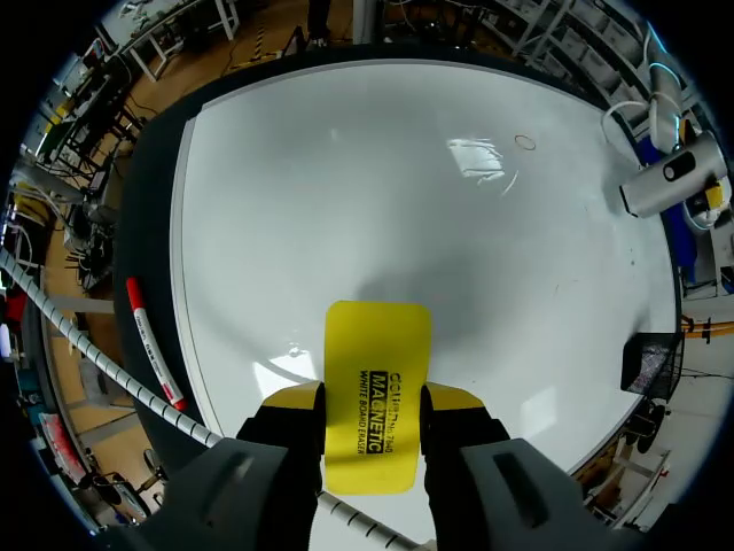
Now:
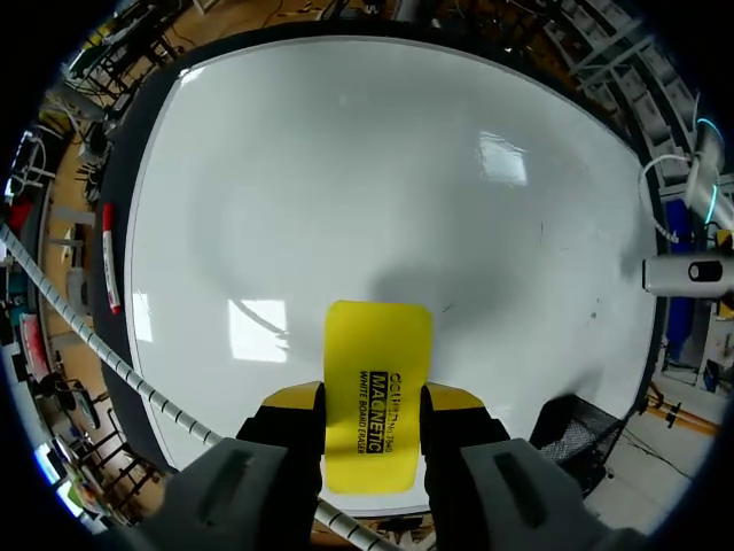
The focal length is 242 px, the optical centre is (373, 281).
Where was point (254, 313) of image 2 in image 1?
hidden
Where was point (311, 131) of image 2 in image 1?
[399, 154]
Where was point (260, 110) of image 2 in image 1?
[329, 138]
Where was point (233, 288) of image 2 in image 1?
hidden
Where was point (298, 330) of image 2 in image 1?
[456, 353]
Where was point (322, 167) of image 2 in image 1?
[428, 188]
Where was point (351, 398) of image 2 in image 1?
moved
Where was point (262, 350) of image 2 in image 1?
hidden
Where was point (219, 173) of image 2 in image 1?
[307, 210]
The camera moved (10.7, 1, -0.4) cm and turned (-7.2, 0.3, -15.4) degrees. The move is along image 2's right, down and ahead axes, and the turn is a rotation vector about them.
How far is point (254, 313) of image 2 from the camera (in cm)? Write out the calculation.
Same point in image 1: hidden, so can't triangulate
Depth by eye ≈ 17.9 cm
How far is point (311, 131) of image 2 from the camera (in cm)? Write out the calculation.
Same point in image 1: (399, 154)
Lens distortion: too large to triangulate
Depth by eye ≈ 17.8 cm
